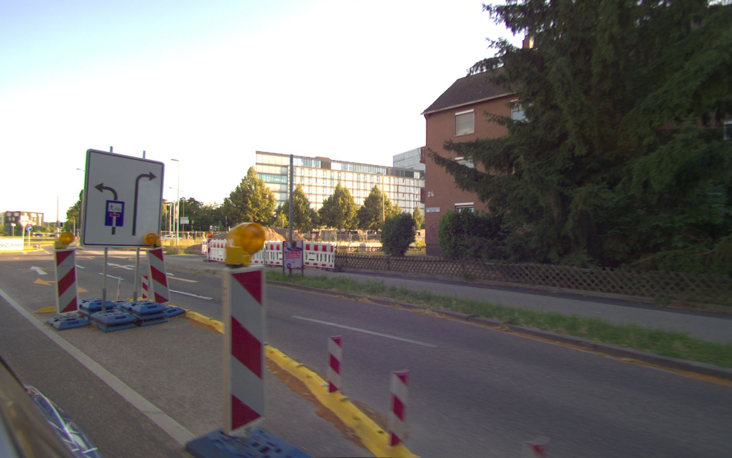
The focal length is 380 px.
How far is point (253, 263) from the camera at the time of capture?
56.2 ft

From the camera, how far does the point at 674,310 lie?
7362mm

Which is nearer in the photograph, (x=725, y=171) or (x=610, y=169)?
(x=725, y=171)

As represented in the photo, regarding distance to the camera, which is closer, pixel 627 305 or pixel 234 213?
pixel 627 305

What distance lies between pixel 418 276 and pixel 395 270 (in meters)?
1.70

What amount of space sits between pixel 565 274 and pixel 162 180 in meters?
9.23

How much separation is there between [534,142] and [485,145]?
188 centimetres

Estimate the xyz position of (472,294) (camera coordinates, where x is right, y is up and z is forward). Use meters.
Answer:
(2.80, -1.62, 9.49)

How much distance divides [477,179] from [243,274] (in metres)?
9.42

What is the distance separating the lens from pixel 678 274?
301 inches

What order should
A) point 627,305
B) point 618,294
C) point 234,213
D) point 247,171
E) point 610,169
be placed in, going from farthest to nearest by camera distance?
point 247,171 > point 234,213 > point 610,169 > point 618,294 > point 627,305

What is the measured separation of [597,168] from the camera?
11223 millimetres

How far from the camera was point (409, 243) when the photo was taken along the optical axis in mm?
21889

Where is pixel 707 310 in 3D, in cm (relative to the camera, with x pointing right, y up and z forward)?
(663, -152, 726)

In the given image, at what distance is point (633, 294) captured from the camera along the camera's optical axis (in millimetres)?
8244

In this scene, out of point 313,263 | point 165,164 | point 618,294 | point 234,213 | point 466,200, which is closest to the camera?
point 165,164

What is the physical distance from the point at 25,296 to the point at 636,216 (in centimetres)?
1587

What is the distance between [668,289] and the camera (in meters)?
7.89

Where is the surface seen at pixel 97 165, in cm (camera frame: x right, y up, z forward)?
(-442, 101, 640)

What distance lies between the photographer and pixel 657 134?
370 inches

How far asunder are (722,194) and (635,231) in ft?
7.61

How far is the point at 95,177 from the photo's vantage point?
6370mm

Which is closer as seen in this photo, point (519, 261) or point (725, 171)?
point (725, 171)
